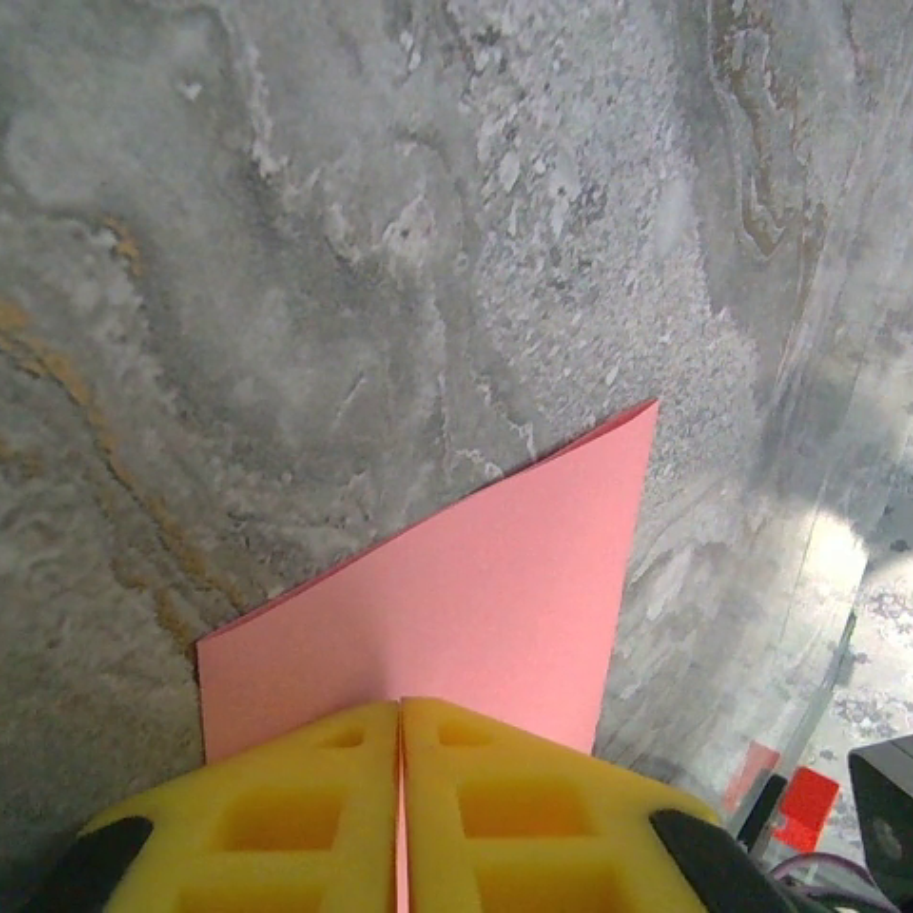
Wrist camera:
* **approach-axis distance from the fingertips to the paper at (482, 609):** 1.8 centimetres
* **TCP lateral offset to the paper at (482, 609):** right by 1.2 centimetres
